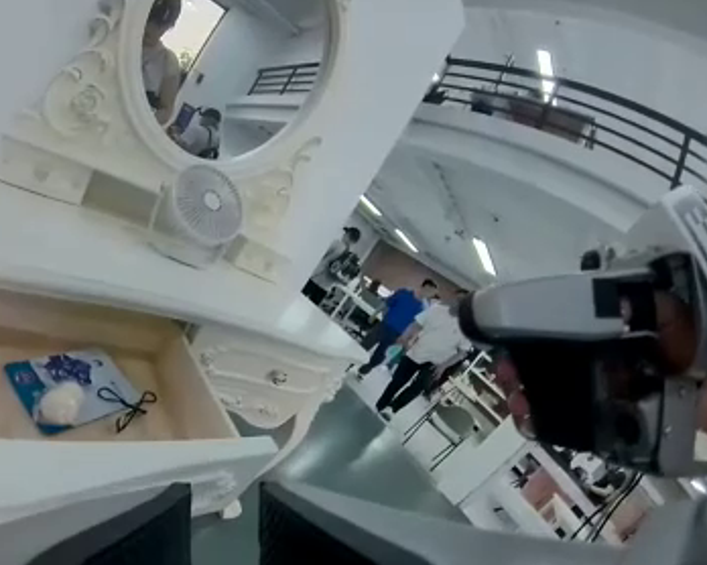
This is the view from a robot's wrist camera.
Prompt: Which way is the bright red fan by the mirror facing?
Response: The fan by the mirror is white, not red, and it faces outward from the dressing table.

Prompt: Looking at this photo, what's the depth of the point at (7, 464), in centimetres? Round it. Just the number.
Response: 8

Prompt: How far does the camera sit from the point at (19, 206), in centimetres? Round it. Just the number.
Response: 27

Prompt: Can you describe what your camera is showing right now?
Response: A tilted view shows an ornate white dressing table with a mirror, a fan and an open drawer holding a few small items, with people working in a large room behind it and robot or gripper hardware in the foreground.

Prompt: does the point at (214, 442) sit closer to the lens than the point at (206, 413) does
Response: yes

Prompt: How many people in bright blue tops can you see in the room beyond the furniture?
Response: You can see one person in a bright blue top.

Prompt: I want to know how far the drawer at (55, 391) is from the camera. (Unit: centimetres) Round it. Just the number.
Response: 19

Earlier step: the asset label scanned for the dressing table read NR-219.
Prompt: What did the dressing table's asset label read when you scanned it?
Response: The asset label read NR-219.

